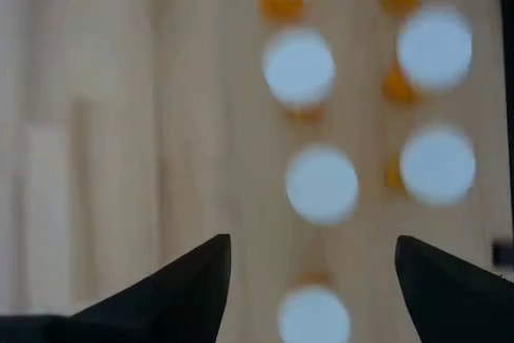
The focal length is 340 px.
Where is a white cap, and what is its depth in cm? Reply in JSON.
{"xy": [322, 185], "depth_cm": 21.4}
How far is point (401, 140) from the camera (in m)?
0.31
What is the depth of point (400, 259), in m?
0.10
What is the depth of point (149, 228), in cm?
33.4
